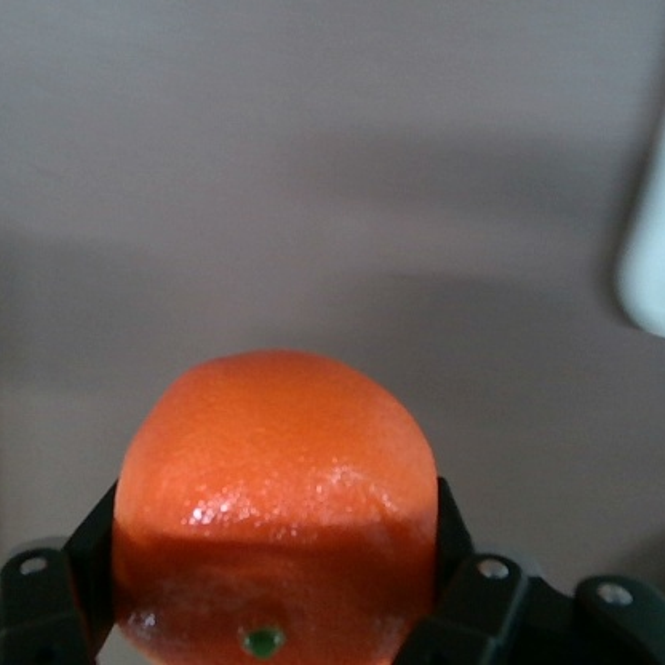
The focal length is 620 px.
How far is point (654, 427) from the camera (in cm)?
32.6
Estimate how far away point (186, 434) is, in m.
0.126
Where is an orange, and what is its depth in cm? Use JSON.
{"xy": [275, 505], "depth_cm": 11.7}
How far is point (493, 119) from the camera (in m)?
0.272
